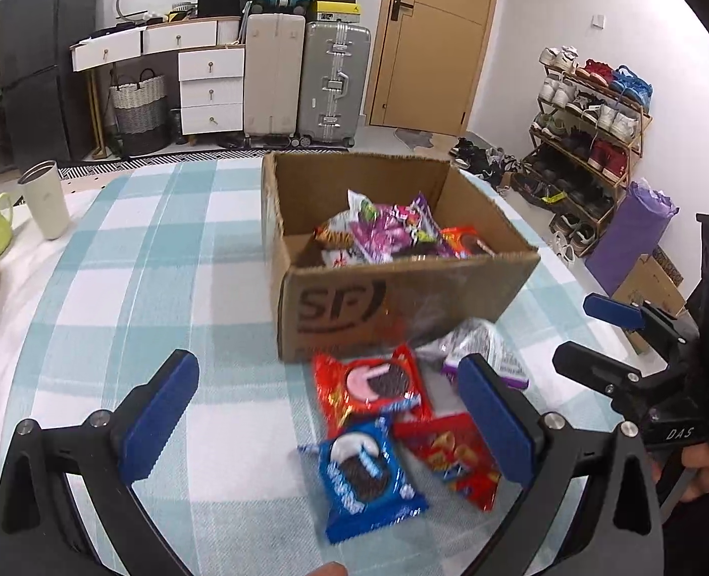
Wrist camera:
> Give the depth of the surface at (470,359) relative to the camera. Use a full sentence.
The range from the camera to the surface at (470,359) is 4.5 in.
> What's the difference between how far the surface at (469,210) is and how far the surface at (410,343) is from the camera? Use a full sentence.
The additional distance from the camera to the surface at (469,210), beyond the surface at (410,343), is 2.3 in.
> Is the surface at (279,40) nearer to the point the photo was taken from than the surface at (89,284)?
no
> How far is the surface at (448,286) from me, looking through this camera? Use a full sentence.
The camera depth at the surface at (448,286) is 10.6 in.
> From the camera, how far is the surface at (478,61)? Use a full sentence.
The distance between the lens and the surface at (478,61) is 103.7 in.
